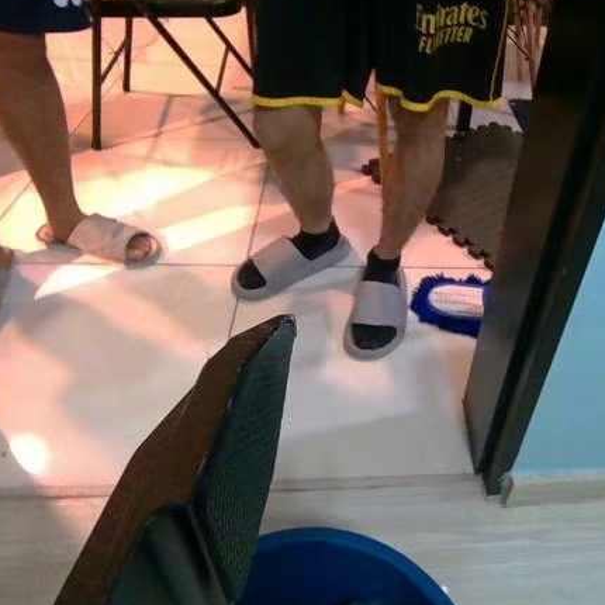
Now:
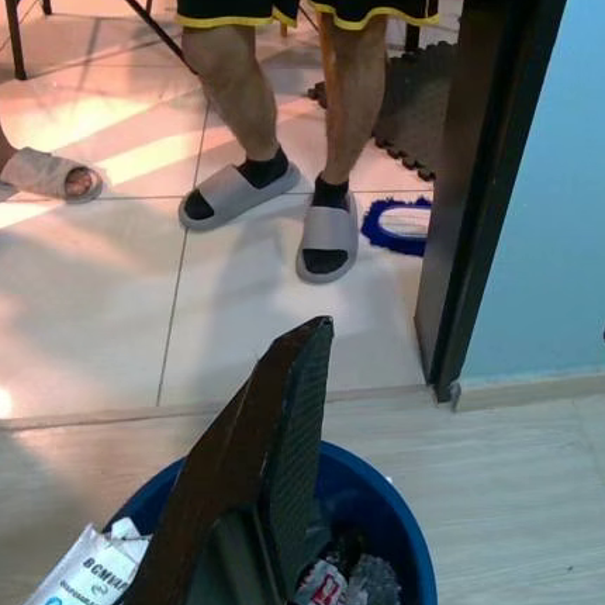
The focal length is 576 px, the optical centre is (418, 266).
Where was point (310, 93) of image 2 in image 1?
[364, 169]
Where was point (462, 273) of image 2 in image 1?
[521, 358]
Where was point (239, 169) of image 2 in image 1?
[293, 241]
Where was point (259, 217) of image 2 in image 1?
[309, 289]
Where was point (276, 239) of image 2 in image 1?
[325, 312]
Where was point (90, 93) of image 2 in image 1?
[157, 163]
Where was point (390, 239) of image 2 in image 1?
[439, 317]
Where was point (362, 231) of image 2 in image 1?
[411, 307]
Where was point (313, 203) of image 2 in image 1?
[363, 277]
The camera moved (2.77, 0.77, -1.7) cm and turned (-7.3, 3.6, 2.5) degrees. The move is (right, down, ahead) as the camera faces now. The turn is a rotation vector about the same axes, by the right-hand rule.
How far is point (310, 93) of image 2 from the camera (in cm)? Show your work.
Same point in image 1: (364, 169)
Lens distortion: small
Corrected for the turn = (364, 169) rotated by (7.3, -3.6, -2.5) degrees = (319, 94)
Shift in x = 319 - 310 = 9 px, too small to triangulate
Estimated depth ≈ 144.3 cm
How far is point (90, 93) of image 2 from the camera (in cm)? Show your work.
Same point in image 1: (157, 163)
Lens distortion: small
Corrected for the turn = (157, 163) rotated by (7.3, -3.6, -2.5) degrees = (97, 94)
Shift in x = 97 - 90 = 7 px, too small to triangulate
Estimated depth ≈ 132.4 cm
